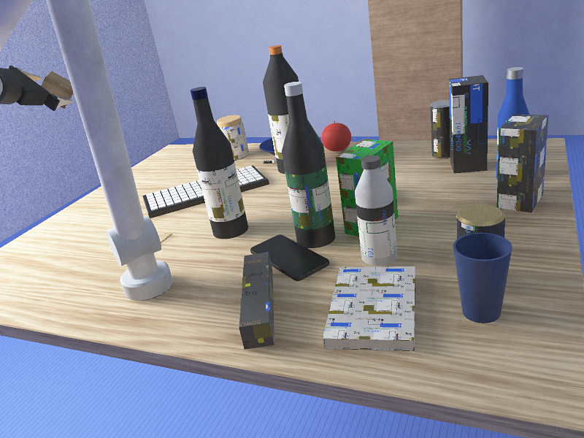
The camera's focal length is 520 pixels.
Prompt: how far is it the box at x=469, y=123 to the keyboard at x=194, y=193
a) 2533 millimeters b) 656 millimeters c) 1029 millimeters d) 1614 millimeters
Response: b

Prompt: Give the depth of the keyboard at x=194, y=193 relative to the camera.
a) 264 millimeters b) 579 millimeters c) 1271 millimeters
Response: c

Prompt: Estimate how far from the lens the box at x=469, y=123 is.
a) 422 millimeters b) 690 millimeters c) 1128 millimeters
Response: c

Prompt: Less than 500 millimeters between the lens and the bottle at x=375, y=214?
a) Yes b) No
Response: b

Prompt: How far does pixel x=419, y=306 lie from the point of view of this shot?
a) 774 millimeters b) 1999 millimeters c) 1244 millimeters
Response: a

